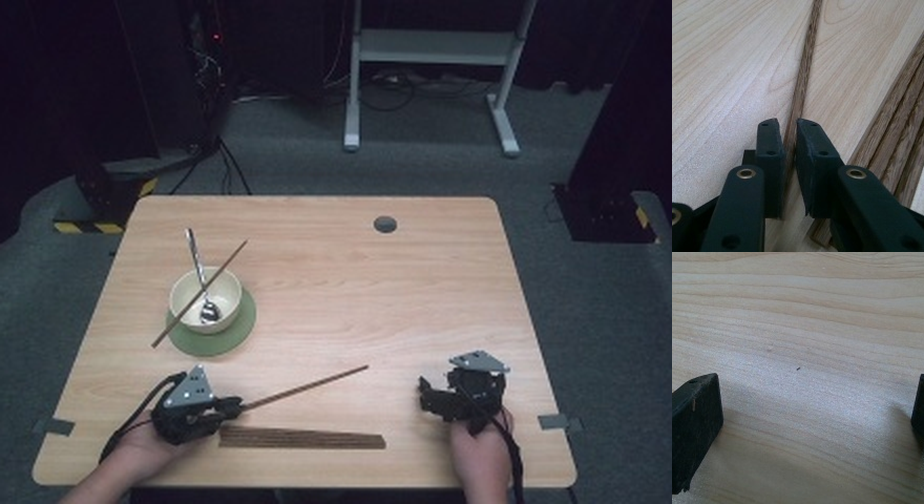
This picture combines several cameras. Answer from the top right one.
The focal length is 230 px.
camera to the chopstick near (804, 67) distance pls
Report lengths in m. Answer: 0.144 metres
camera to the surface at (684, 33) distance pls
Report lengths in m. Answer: 0.144 metres
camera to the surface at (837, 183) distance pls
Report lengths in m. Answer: 0.071 metres
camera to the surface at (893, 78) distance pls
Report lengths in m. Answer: 0.151 metres
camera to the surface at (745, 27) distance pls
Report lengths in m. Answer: 0.155 metres
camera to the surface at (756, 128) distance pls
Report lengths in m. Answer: 0.118 metres
